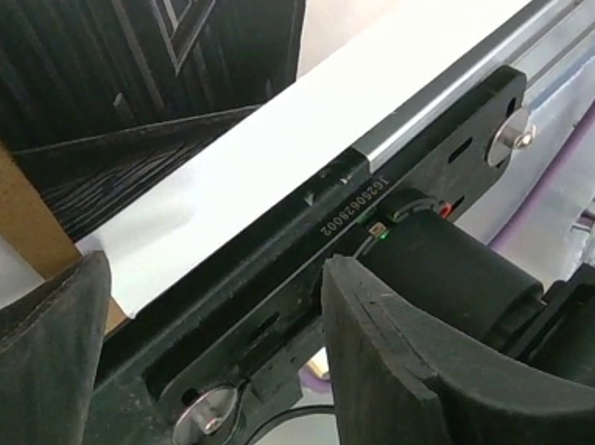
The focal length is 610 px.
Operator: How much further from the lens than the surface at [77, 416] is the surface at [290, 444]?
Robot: The surface at [290, 444] is 0.225 meters farther back.
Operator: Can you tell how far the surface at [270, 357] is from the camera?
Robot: Approximately 0.227 meters.
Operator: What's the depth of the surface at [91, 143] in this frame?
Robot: The depth is 0.125 meters.
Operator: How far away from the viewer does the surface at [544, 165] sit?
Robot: The camera is 0.380 meters from the surface at [544, 165].
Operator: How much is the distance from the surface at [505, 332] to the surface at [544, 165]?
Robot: That's roughly 0.204 meters.
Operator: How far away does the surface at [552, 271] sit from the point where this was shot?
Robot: About 0.577 meters.
